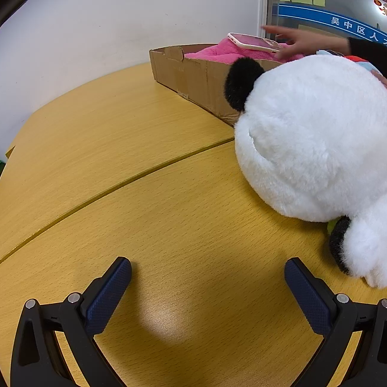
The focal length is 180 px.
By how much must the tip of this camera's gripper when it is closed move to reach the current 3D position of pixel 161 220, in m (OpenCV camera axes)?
(-0.035, -0.021, 0.015)

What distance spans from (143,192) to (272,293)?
5.20 inches

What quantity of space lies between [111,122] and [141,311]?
25.7 centimetres

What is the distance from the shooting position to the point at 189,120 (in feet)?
0.759

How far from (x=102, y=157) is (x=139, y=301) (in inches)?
6.44

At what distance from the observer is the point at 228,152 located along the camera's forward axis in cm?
18.9

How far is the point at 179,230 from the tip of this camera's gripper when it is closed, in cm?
2.7

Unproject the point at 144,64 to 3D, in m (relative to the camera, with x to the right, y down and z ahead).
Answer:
(-0.206, -0.516, 0.585)

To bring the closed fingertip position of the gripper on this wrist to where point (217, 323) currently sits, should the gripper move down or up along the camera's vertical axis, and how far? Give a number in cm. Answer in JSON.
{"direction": "down", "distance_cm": 3.8}

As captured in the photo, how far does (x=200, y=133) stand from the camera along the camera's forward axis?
21.1cm

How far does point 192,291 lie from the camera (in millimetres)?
108

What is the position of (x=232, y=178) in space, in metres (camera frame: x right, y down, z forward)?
(0.036, -0.015, 0.166)

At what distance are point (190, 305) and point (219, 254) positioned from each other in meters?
0.041

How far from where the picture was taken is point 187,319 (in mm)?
96

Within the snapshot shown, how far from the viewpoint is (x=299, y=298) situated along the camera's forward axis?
7.7cm

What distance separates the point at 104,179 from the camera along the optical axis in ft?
0.570

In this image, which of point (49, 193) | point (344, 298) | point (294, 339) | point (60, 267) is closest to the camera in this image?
point (344, 298)

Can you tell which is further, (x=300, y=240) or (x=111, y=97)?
(x=111, y=97)

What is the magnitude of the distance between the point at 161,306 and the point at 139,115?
9.81 inches

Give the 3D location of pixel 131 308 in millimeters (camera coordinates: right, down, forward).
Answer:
(-43, 76, 101)

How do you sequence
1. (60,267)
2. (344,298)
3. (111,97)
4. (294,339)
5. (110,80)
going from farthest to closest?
(110,80)
(111,97)
(60,267)
(294,339)
(344,298)

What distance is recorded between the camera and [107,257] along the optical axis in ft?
0.408

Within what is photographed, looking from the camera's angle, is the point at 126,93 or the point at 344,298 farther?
the point at 126,93

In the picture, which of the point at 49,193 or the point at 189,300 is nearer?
the point at 189,300

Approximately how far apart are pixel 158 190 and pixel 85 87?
60.0cm

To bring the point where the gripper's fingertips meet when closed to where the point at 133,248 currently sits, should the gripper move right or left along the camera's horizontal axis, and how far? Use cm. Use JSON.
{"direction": "left", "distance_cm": 5.5}

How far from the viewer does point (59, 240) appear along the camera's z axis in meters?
0.133
